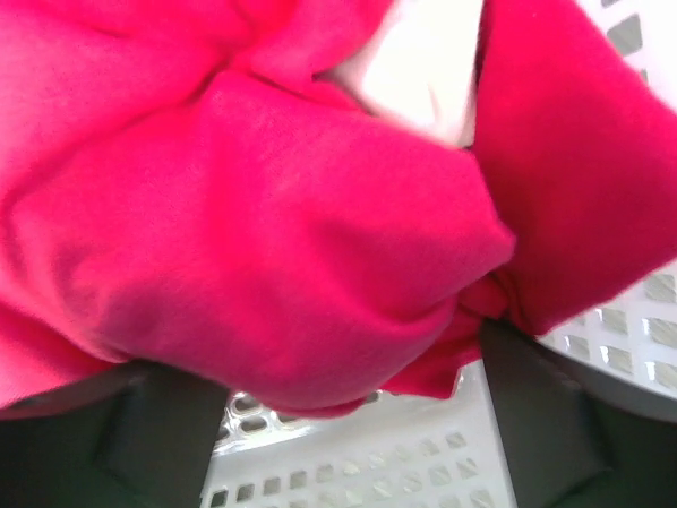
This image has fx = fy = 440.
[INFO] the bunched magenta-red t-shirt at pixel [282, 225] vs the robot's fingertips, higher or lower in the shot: higher
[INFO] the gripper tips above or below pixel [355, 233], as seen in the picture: below
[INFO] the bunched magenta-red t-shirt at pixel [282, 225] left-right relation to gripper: left
